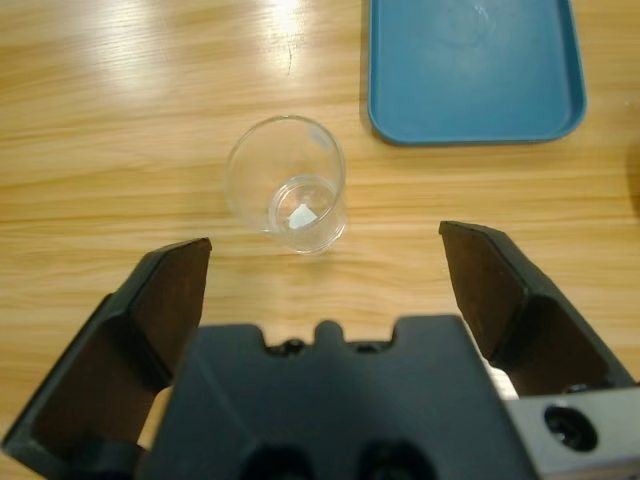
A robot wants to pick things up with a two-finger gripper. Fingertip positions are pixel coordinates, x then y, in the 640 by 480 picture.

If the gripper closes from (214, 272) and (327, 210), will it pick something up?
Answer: No

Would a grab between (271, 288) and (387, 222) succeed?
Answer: No

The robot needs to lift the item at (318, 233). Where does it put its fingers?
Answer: [[236, 226], [347, 151]]

